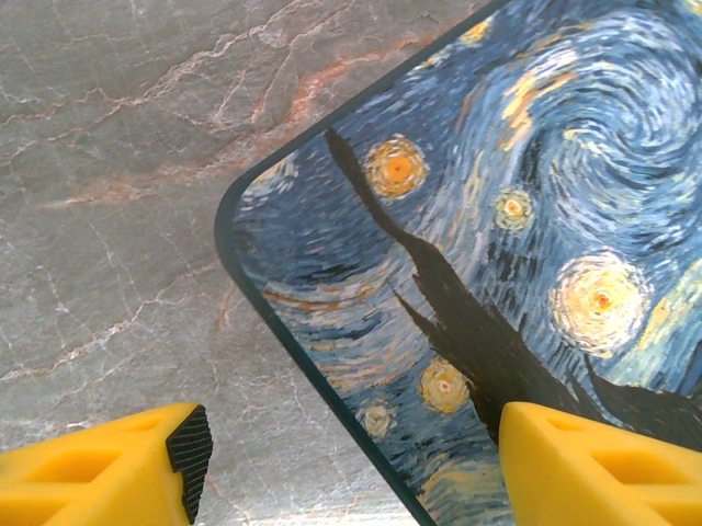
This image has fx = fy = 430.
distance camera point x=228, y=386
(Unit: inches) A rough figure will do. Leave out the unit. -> 6
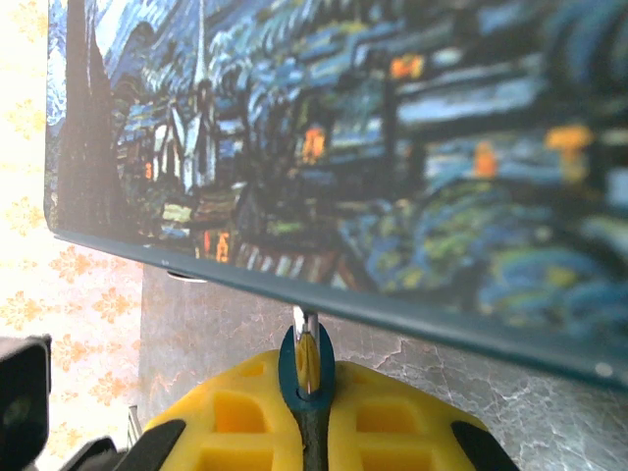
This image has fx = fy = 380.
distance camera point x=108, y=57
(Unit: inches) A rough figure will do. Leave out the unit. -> 3
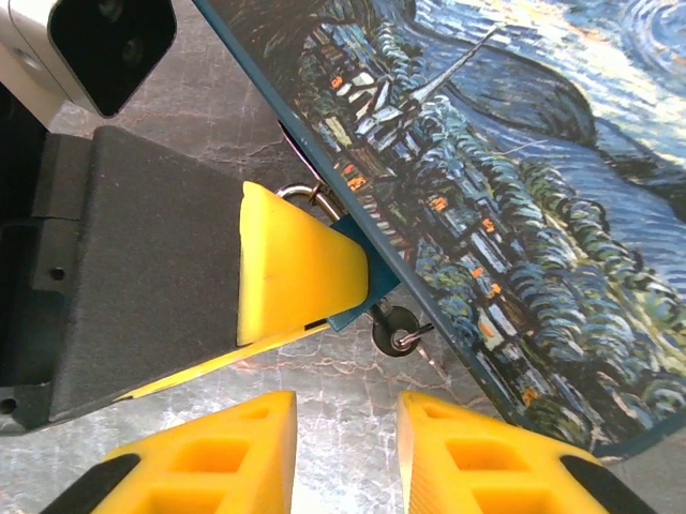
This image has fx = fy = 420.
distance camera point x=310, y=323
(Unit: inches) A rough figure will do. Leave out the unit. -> 4
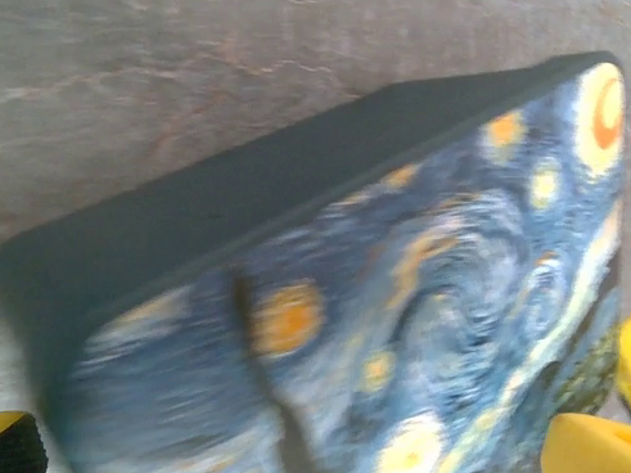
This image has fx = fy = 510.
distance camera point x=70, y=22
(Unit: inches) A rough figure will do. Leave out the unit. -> 5
